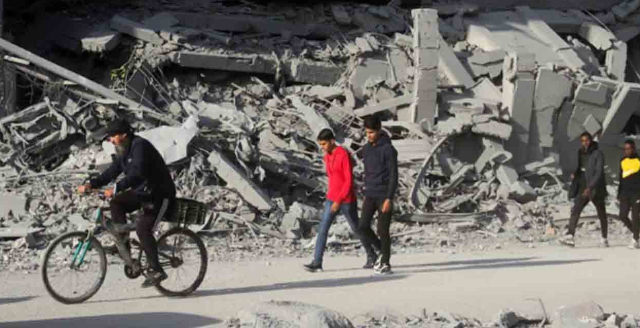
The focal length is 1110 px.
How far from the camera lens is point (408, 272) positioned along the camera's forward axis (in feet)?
39.4

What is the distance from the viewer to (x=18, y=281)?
10.9 meters

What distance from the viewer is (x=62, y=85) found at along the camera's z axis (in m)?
16.1

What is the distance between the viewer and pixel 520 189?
1713 centimetres

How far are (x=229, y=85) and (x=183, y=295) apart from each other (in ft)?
30.3

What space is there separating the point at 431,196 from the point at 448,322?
7.52 metres

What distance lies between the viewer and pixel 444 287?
35.8 feet

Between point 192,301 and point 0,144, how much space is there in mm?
6977

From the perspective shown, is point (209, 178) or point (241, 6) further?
point (241, 6)

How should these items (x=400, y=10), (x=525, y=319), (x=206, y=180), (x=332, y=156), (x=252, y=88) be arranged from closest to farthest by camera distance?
1. (x=525, y=319)
2. (x=332, y=156)
3. (x=206, y=180)
4. (x=252, y=88)
5. (x=400, y=10)

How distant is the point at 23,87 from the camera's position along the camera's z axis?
16920mm

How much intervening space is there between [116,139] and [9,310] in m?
1.68

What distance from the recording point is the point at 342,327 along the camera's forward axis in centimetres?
774

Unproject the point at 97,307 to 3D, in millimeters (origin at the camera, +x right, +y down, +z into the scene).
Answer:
(-1889, 1214, 9413)

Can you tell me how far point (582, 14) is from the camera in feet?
77.5

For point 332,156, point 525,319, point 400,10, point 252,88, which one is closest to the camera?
point 525,319

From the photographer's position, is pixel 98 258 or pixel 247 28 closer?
pixel 98 258

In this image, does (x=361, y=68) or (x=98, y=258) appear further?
(x=361, y=68)

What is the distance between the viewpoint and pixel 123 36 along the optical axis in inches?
745

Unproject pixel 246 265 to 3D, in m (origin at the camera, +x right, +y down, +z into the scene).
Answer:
(-0.83, 1.14, 12.45)

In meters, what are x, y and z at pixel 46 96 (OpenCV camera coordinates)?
(-3.94, -0.97, 16.00)

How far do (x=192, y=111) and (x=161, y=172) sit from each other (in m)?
7.19

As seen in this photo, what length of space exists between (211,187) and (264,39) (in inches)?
238
